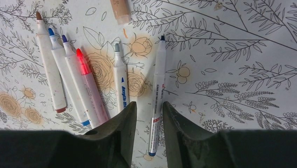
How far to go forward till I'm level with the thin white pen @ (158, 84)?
1.0cm.
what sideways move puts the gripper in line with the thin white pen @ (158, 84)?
Right 0.8cm.
